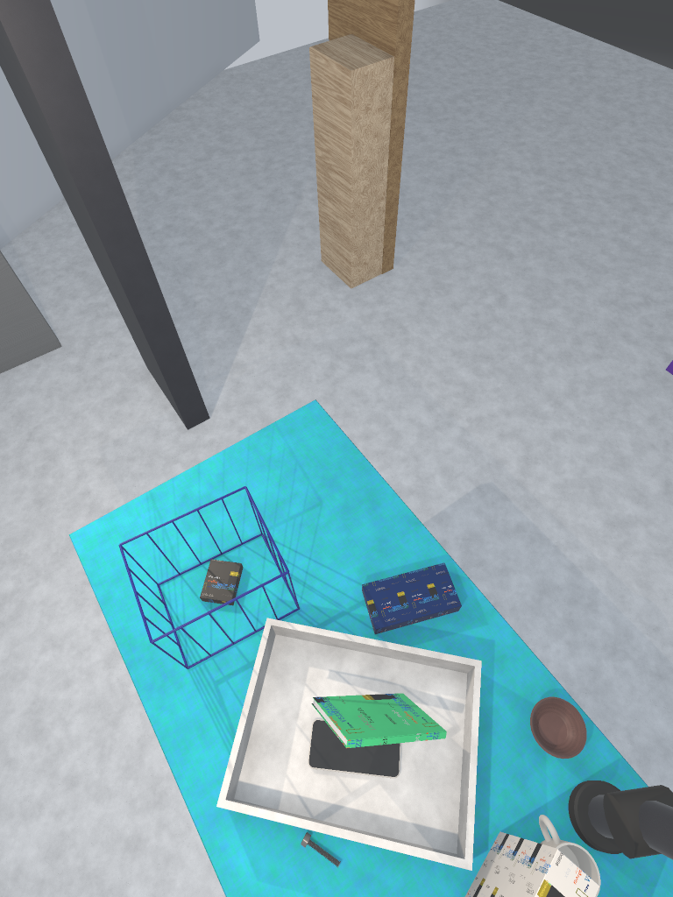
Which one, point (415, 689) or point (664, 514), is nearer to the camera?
point (415, 689)

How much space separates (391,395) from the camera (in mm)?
2236

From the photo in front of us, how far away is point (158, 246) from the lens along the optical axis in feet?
9.34

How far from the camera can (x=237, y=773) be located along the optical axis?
881mm

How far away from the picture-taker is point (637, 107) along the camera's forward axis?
3.57 metres

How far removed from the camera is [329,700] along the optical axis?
34.70 inches

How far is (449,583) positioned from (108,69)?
3.65 metres

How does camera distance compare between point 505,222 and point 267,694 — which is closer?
point 267,694

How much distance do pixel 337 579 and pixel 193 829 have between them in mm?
923

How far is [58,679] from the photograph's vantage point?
164.1 cm

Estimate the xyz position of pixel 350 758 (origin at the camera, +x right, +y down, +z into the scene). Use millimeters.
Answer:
(25, 543, 909)

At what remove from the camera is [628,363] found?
2305 mm

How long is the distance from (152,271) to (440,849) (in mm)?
1563

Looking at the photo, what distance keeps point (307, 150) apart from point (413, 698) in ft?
11.18

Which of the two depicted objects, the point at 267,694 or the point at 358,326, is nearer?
the point at 267,694

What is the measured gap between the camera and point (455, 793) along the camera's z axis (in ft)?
2.90

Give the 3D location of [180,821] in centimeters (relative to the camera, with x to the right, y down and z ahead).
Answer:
(-43.0, 103.0, 143.3)
